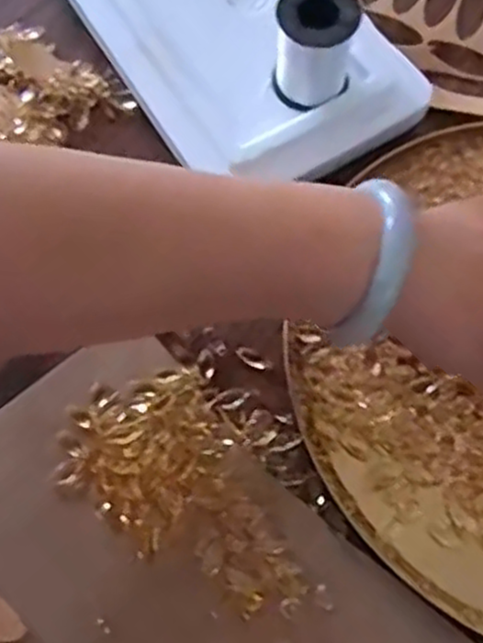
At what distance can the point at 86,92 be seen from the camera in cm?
42.7

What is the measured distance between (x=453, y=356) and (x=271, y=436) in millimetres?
99

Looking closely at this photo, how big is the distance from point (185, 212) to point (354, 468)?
5.70 inches

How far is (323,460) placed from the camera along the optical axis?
344mm

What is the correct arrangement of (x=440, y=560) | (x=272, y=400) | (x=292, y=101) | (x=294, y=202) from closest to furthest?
1. (x=294, y=202)
2. (x=440, y=560)
3. (x=272, y=400)
4. (x=292, y=101)

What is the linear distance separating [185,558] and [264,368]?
0.320 feet

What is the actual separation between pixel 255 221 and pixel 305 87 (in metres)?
0.15

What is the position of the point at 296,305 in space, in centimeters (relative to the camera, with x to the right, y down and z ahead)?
(2.3, -0.7, 30.4)

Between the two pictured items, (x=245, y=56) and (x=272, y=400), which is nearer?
(x=272, y=400)

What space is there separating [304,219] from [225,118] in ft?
0.43

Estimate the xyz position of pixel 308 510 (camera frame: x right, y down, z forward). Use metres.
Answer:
(0.031, 0.086, 0.337)

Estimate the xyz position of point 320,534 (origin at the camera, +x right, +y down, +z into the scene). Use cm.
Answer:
(3.6, 9.5, 33.1)

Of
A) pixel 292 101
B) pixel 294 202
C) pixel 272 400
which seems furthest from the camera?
pixel 292 101

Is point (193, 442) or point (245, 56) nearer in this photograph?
point (193, 442)

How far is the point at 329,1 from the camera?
36.6 centimetres

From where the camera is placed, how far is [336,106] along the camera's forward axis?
1.310 feet

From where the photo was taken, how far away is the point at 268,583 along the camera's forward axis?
321 millimetres

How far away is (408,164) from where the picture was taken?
410 millimetres

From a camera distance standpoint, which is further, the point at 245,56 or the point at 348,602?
the point at 245,56

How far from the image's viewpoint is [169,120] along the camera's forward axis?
39.5 cm

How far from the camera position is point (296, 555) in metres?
0.33

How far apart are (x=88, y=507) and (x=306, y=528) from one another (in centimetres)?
9.9

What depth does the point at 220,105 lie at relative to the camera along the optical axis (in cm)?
40.5
